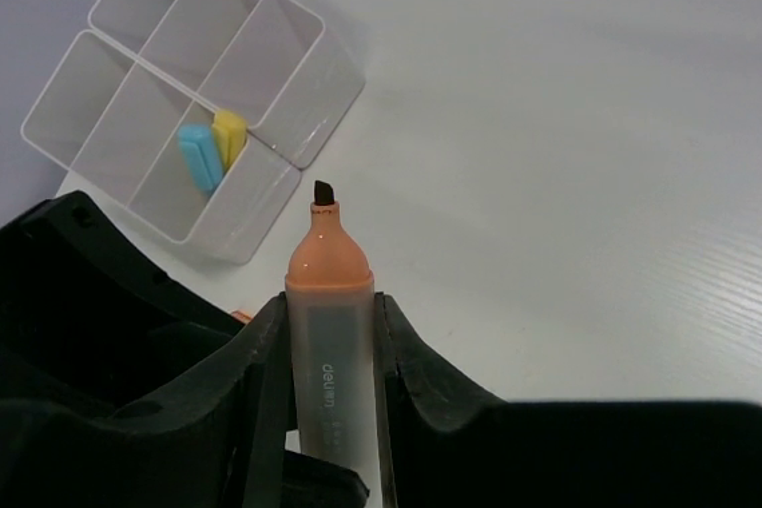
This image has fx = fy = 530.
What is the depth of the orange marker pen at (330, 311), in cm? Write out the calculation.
True size ≈ 7.6 cm
Edges: (327, 184), (334, 461)
Size in pixels = √((334 − 327)² + (461 − 184)²) = 277 px
Depth = focal length × true size / size in pixels = 530 × 7.6 / 277 = 14.5 cm
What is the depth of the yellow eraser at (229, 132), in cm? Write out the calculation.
True size ≈ 3.8 cm
Edges: (229, 111), (229, 166)
Size in pixels = 166 − 111 = 55 px
Depth = focal length × true size / size in pixels = 530 × 3.8 / 55 = 36.6 cm
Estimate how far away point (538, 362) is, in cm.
30.4
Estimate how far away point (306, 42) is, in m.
0.406
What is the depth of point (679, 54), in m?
0.315
